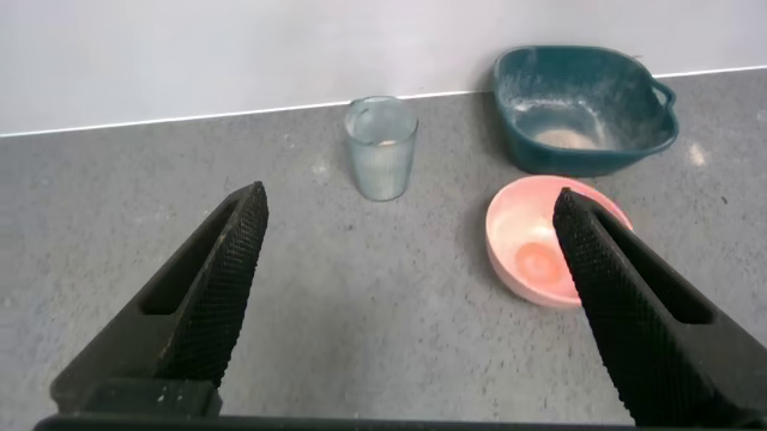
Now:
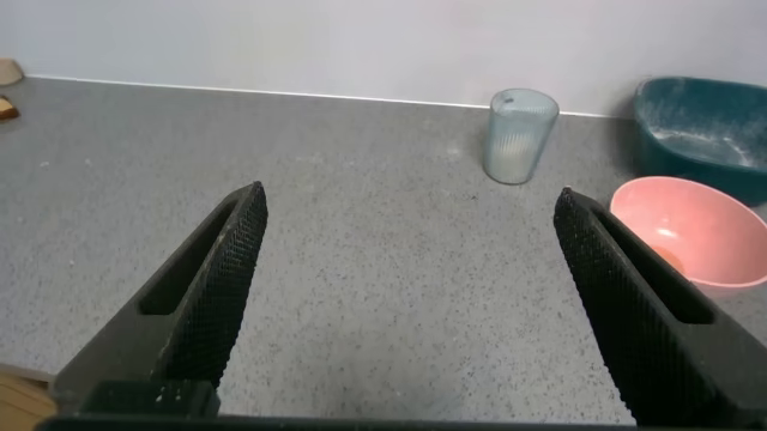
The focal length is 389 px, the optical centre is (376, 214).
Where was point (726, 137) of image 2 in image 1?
[580, 99]
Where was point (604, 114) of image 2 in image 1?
[468, 90]
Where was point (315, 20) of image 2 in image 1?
[108, 36]
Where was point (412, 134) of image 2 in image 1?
[271, 156]
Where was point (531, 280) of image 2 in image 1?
[425, 318]
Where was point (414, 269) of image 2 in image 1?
[299, 341]
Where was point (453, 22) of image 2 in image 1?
[283, 16]
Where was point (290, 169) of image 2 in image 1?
[129, 238]
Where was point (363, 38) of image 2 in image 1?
[180, 50]
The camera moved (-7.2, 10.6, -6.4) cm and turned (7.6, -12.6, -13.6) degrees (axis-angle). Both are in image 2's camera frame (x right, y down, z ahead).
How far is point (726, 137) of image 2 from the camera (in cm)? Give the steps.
Match in image 1: (580, 99)
Lens distortion: small
With the camera's turn undone = (580, 99) rotated by (-7.6, 12.6, 13.6) degrees = (718, 208)
Disparity in y = 208 − 137 = 71 px
Pixels from centre = 208 − 214 = -6 px
Depth = (focal length × move down − pixels from centre × move ahead) / disparity = (389 × 10.6 − (-6) × (-6.4)) / 71 = (4123.4 − 38.4) / 71 = 4085 / 71 = 57.5 cm
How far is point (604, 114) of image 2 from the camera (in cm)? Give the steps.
Match in image 1: (468, 90)
Lens distortion: small
With the camera's turn undone = (468, 90) rotated by (-7.6, 12.6, 13.6) degrees = (583, 173)
Disparity in y = 173 − 114 = 59 px
Pixels from centre = 173 − 214 = -41 px
Depth = (focal length × move down − pixels from centre × move ahead) / disparity = (389 × 10.6 − (-41) × (-6.4)) / 59 = (4123.4 − 262.4) / 59 = 3861 / 59 = 65.4 cm
